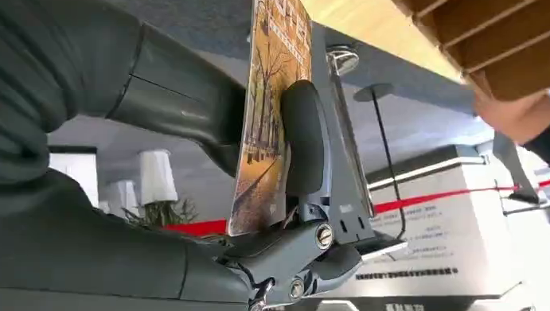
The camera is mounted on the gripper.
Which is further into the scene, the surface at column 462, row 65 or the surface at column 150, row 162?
The surface at column 150, row 162.
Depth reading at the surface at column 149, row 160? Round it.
Roughly 9 feet.
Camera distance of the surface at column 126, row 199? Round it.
Roughly 10 feet.
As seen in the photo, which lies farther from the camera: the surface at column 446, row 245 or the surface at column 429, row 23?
The surface at column 446, row 245.
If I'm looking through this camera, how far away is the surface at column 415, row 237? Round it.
Roughly 15 feet.
